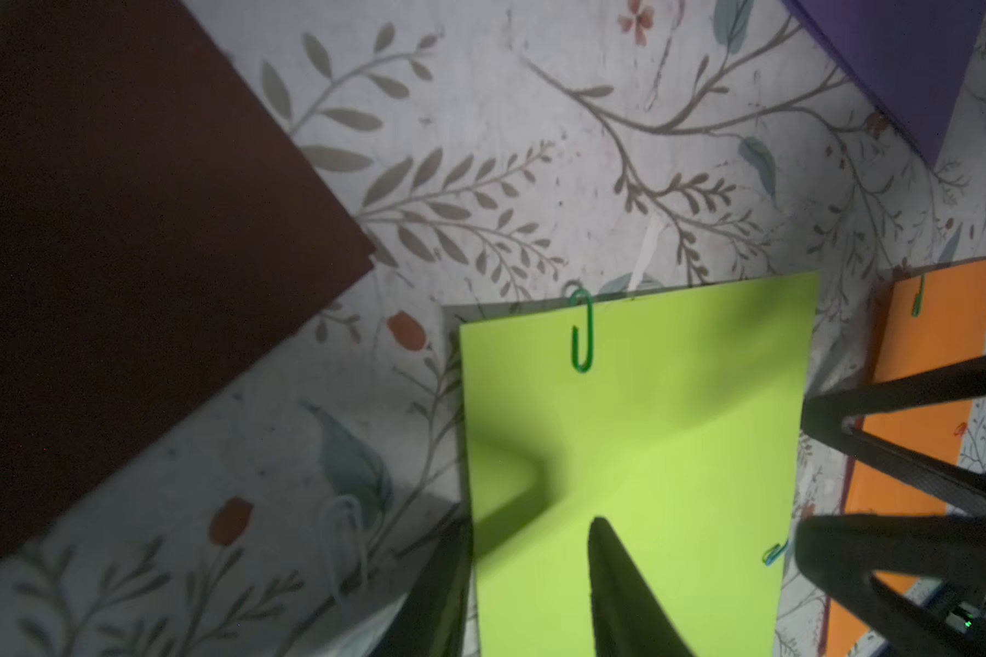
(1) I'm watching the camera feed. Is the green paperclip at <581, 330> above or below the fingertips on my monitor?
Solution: above
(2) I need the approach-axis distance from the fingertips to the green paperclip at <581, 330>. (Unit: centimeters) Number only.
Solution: 3
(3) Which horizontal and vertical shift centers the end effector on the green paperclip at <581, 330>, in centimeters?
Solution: right: 2; up: 4
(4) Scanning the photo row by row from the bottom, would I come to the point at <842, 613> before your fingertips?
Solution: yes
